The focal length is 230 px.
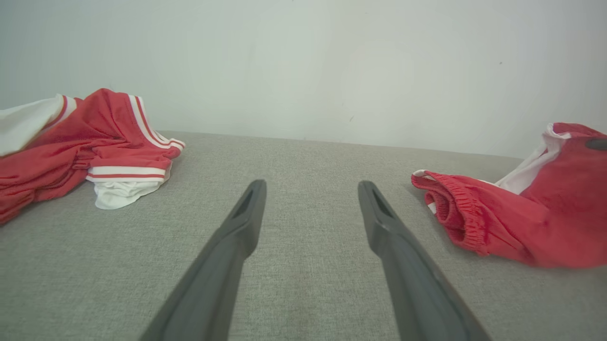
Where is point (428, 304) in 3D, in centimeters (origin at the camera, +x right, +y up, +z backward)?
(3.0, -3.0, -5.5)

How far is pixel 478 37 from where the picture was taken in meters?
0.545

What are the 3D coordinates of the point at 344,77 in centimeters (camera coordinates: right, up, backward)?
(10.1, 25.8, -56.6)

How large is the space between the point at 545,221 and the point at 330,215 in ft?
0.742

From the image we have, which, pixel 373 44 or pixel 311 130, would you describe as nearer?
pixel 373 44

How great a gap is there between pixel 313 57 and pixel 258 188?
1.728 ft

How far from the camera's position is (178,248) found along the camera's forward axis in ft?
0.666

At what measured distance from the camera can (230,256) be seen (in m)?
0.072

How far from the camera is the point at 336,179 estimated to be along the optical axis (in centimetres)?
32.3

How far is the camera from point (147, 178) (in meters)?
0.250

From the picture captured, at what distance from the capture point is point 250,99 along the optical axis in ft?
1.868

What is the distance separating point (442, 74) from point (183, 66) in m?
0.639

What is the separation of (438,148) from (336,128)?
13.20 inches

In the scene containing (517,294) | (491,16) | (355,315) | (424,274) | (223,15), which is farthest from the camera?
(491,16)

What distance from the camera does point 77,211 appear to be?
0.225 metres

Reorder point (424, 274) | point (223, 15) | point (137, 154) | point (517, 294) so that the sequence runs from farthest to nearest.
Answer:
point (223, 15), point (137, 154), point (517, 294), point (424, 274)

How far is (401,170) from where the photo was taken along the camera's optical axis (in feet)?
1.219

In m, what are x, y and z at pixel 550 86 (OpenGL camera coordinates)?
(0.722, 0.278, -0.630)

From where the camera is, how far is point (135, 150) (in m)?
0.270

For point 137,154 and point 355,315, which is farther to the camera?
point 137,154

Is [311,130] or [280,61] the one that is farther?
[311,130]

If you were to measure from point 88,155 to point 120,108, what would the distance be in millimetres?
67

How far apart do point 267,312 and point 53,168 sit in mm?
270
